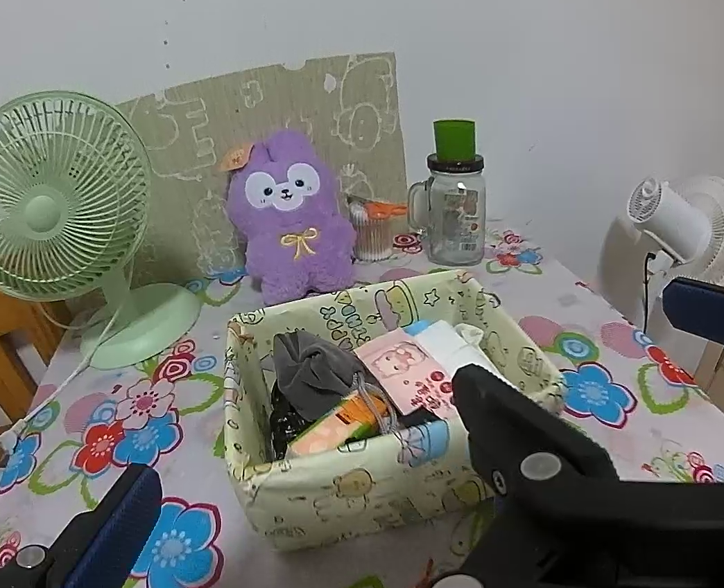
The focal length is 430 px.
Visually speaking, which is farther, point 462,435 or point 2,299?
point 2,299

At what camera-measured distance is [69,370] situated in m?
0.441

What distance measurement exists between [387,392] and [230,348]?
0.362 feet

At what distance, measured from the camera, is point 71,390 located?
1.329ft

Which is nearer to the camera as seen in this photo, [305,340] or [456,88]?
[305,340]

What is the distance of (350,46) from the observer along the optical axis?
518 mm

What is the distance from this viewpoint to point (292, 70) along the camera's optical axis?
51.6 cm

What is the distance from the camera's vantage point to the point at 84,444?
334 millimetres

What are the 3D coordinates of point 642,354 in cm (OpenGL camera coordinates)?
(29.7, -5.3, -37.7)

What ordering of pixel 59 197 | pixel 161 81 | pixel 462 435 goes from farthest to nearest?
pixel 161 81 → pixel 59 197 → pixel 462 435

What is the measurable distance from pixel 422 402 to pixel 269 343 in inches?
5.40

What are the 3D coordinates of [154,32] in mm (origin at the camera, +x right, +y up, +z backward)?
(-256, 355, -434)

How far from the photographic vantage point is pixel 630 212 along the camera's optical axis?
659 millimetres

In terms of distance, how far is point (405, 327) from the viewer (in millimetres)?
348

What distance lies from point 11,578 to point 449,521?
0.263 metres

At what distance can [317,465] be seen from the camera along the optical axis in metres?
0.193

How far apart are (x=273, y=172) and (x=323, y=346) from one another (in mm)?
309

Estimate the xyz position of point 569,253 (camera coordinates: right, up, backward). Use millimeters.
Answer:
(417, 90, -787)

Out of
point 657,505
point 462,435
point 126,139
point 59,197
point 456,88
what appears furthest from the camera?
point 456,88

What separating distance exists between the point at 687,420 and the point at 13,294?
2.206ft

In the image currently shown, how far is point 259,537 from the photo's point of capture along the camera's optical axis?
0.829 feet

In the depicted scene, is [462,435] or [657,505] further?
[462,435]

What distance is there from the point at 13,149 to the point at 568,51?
78.6cm
